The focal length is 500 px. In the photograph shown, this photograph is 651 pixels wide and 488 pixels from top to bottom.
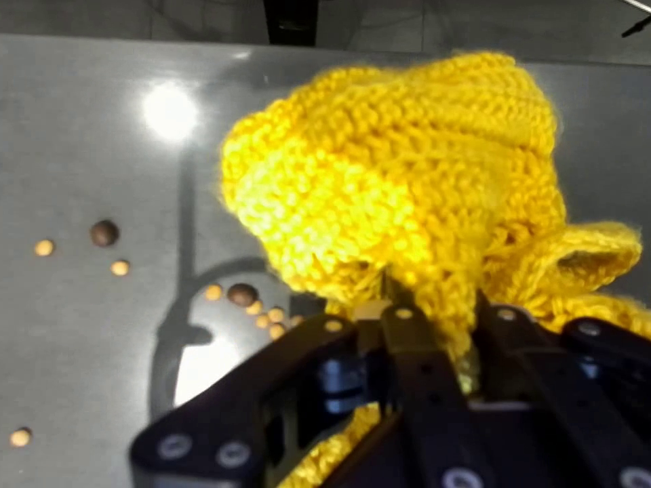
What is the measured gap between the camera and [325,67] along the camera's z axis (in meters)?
0.197

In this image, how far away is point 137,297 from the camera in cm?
19.4

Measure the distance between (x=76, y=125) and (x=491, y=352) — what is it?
17.0 centimetres

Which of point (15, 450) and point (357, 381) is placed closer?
point (357, 381)

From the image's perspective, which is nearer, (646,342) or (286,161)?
(646,342)

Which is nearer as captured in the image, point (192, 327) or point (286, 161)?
point (286, 161)

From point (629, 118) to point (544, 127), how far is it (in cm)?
7.8

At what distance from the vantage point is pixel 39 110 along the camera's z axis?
0.633 feet

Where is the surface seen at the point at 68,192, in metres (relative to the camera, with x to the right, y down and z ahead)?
(-0.098, -0.020, 0.193)

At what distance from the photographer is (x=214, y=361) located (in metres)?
0.195

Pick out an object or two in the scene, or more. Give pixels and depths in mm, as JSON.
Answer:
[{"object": "table", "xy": [7, 149], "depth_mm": 192}]

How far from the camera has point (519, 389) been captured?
0.100 meters

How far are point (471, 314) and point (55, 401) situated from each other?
0.524ft

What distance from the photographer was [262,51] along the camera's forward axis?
196 millimetres

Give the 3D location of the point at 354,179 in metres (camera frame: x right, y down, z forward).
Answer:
(0.008, -0.018, 0.136)

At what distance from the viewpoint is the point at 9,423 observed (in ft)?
0.629

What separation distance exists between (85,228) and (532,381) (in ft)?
0.551

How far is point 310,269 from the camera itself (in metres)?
0.148
